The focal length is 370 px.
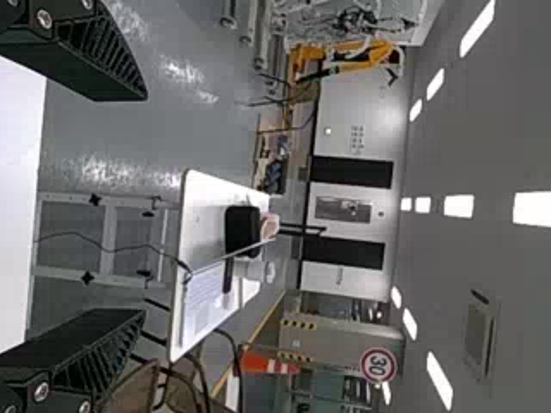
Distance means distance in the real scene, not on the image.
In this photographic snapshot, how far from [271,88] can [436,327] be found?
4177 mm

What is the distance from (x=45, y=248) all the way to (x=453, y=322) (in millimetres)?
4717

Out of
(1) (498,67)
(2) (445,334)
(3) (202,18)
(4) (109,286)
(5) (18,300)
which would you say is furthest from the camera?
(2) (445,334)

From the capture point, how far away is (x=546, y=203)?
2.784m

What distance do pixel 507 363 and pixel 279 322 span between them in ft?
18.108

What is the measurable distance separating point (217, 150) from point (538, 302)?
2.899 metres

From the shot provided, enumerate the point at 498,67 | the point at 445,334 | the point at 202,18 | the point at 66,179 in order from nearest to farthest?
1. the point at 66,179
2. the point at 202,18
3. the point at 498,67
4. the point at 445,334

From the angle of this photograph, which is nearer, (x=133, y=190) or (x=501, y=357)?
(x=133, y=190)

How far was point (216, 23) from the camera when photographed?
2987 millimetres

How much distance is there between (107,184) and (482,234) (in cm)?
385.3

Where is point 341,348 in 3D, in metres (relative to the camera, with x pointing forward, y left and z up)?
(7.628, -1.365, -2.923)

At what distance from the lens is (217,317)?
1.515 metres

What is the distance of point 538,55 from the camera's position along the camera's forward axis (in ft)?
10.607

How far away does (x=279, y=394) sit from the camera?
864.1 cm

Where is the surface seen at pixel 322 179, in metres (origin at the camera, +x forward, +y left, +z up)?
(9.889, -1.261, 0.712)

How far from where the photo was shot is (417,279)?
23.043 feet

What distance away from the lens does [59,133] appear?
5.129 feet

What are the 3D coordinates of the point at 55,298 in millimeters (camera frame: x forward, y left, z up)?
(1611, 943, -397)

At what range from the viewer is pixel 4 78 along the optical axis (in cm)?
44.3

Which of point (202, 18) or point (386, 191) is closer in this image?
point (202, 18)

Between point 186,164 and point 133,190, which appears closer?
point 133,190

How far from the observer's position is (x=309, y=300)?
9.917 metres

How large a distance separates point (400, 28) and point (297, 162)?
3.815 m
